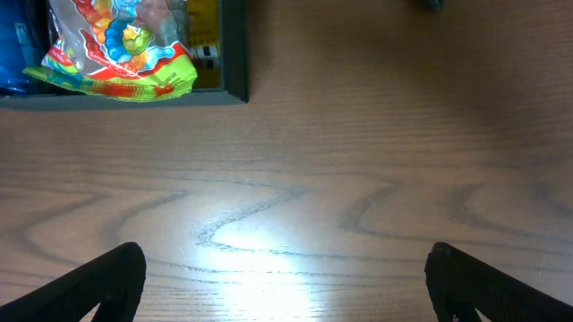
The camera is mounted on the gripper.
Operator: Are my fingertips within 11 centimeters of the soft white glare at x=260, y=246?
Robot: no
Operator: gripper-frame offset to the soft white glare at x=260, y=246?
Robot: left 2.3 centimeters / down 12.0 centimeters / forward 14.7 centimeters
